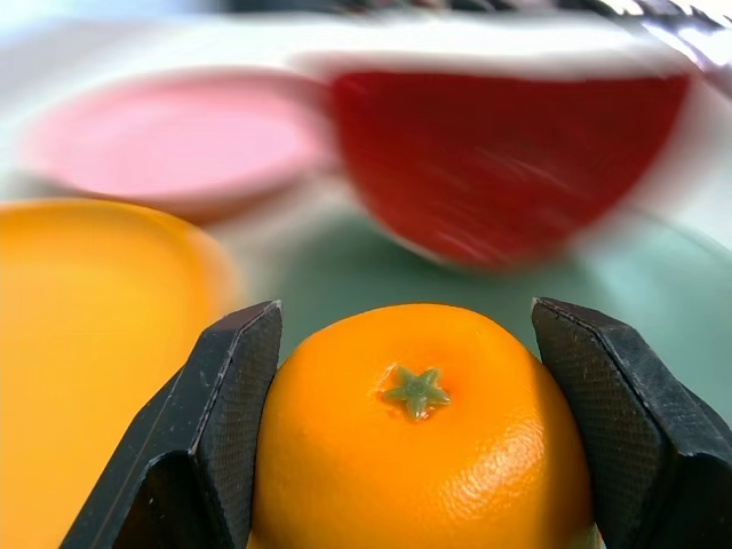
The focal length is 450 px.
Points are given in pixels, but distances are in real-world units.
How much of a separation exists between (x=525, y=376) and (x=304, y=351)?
0.04 m

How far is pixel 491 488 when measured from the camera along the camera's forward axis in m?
0.07

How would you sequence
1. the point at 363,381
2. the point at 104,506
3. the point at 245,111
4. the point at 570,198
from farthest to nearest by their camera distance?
1. the point at 245,111
2. the point at 570,198
3. the point at 363,381
4. the point at 104,506

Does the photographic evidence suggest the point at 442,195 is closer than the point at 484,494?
No

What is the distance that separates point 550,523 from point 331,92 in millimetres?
153

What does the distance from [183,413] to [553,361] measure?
6.8cm

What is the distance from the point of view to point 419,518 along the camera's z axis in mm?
64

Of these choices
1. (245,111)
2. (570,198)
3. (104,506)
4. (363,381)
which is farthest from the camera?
(245,111)

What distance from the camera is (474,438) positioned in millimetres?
71

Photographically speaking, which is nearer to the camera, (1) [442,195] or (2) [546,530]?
(2) [546,530]

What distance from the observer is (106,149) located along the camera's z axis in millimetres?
300

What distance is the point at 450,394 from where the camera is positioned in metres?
0.08

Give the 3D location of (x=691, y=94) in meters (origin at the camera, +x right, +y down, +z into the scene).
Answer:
(0.118, -0.067, 0.162)

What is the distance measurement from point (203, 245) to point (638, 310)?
0.597 feet

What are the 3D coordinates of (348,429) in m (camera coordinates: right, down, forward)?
(-0.003, 0.025, 0.074)

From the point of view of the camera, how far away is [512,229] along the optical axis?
18.5 centimetres

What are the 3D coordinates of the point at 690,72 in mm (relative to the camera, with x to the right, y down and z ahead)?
(117, -74, 160)

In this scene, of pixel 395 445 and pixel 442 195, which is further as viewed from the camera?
pixel 442 195

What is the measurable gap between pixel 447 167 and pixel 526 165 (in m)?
0.03

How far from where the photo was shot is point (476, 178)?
179 mm

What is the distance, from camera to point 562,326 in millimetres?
85

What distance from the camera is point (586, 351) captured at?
0.249ft
